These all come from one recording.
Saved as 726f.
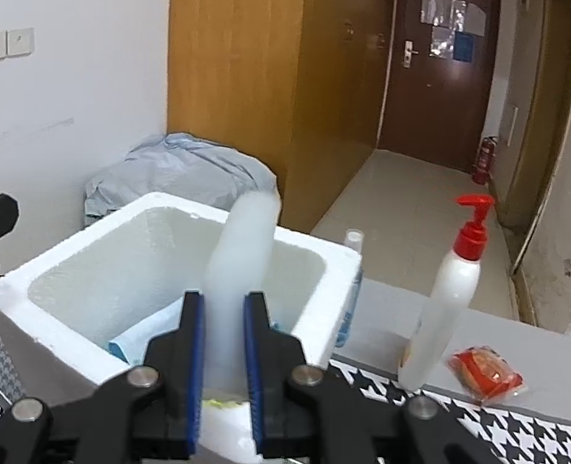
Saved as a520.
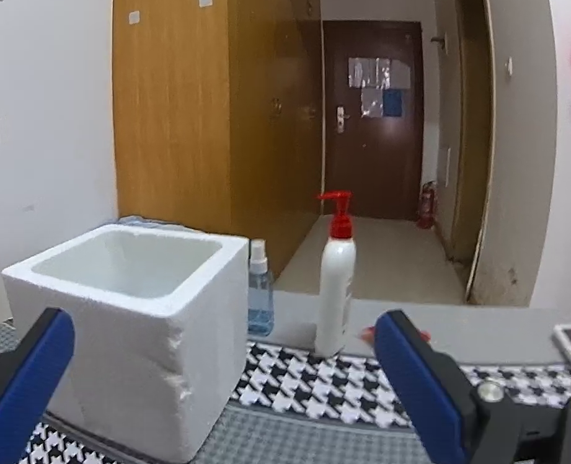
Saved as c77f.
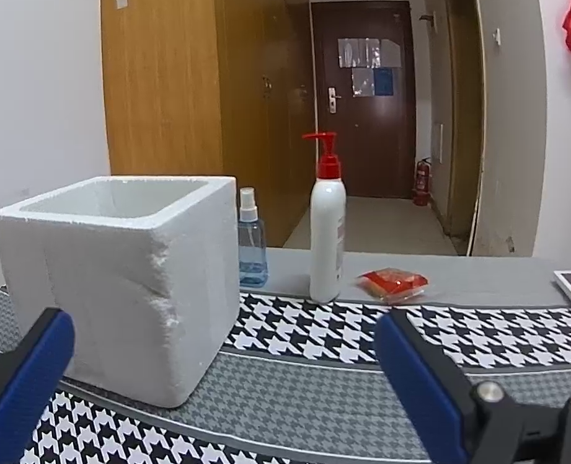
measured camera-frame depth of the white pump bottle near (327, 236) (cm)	43.5
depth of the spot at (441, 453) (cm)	7.2
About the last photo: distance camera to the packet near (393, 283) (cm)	45.6
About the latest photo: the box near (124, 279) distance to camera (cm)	24.2
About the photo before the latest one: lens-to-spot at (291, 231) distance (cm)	273.4
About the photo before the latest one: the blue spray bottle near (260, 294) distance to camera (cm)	49.6
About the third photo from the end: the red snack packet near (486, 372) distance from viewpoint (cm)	34.8
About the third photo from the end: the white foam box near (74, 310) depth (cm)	22.6
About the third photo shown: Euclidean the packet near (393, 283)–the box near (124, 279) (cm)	32.6
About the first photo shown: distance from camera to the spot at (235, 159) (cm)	142.4
